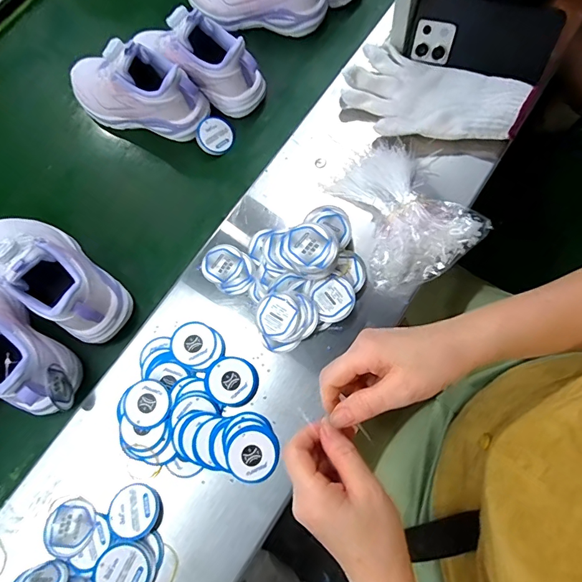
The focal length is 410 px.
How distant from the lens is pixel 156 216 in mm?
547

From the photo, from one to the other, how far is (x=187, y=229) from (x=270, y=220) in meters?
0.115

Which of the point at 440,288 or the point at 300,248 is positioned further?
the point at 440,288

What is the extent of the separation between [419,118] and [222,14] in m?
0.339

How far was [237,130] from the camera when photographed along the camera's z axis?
22.35 inches

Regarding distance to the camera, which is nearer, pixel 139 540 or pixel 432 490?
pixel 139 540

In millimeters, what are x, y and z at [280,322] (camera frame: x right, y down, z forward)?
(-11, 33, 437)

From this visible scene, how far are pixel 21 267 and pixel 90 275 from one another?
0.068 m

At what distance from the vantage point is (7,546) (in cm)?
40.1

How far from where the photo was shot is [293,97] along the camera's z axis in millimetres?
581

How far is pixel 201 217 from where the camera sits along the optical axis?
53.1cm

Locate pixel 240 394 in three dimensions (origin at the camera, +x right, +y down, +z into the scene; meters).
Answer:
(-0.051, 0.105, 0.418)

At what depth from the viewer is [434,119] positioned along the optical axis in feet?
1.586

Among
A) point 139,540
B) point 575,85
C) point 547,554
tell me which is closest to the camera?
point 547,554

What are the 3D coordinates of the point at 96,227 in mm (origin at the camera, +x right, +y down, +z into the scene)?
(-259, -85, 551)

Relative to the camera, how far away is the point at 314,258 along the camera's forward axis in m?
0.424

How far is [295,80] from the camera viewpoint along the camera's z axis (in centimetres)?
59.0

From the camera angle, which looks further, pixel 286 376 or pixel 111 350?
pixel 111 350

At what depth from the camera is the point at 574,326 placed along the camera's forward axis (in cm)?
30.1

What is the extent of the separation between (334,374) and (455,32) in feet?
1.472

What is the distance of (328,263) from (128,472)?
0.290 m

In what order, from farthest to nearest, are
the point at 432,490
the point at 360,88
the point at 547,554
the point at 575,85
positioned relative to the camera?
the point at 575,85 → the point at 360,88 → the point at 432,490 → the point at 547,554

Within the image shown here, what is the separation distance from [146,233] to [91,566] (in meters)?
0.367
